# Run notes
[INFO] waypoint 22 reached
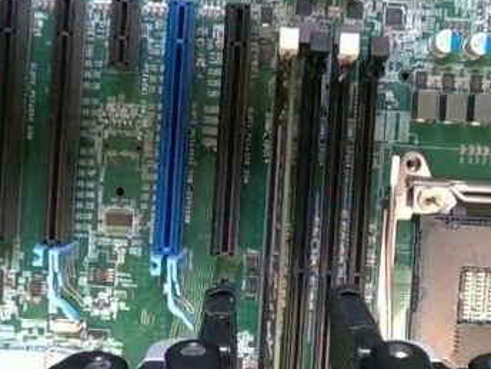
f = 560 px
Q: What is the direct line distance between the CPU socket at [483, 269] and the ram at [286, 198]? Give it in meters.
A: 0.077 m.
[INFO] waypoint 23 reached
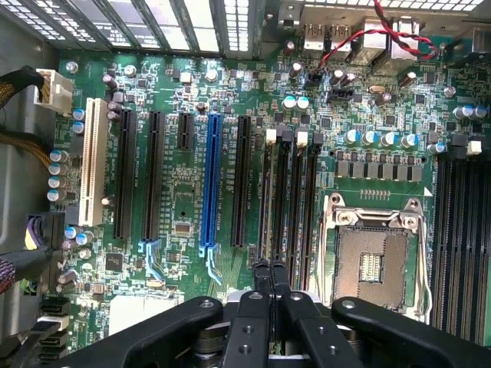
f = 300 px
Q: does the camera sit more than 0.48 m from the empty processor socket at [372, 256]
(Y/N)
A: N.
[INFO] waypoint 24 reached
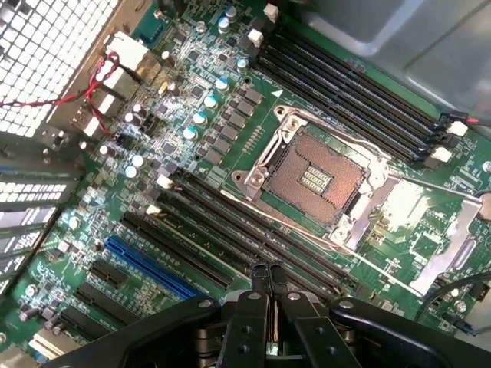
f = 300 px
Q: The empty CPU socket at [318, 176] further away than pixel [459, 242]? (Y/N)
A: Y.
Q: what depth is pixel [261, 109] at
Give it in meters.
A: 0.217 m.
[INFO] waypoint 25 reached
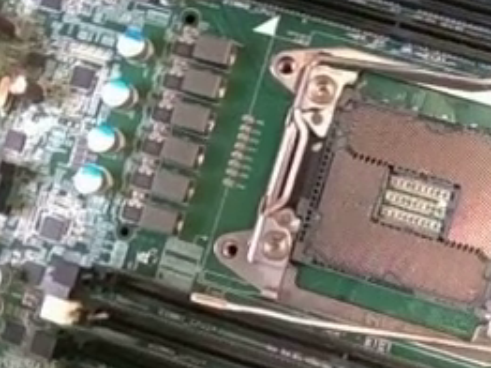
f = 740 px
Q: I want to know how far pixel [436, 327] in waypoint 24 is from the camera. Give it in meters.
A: 0.209 m.
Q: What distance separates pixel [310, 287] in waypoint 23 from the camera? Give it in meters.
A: 0.212 m.
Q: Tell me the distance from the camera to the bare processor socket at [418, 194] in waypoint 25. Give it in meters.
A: 0.210 m.
